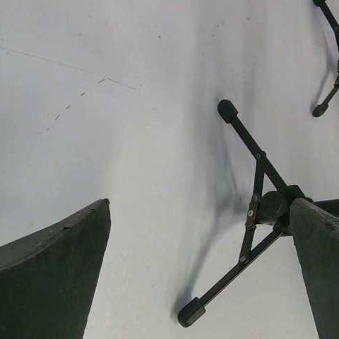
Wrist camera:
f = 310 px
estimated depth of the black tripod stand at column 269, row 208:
242 mm
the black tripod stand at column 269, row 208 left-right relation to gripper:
right
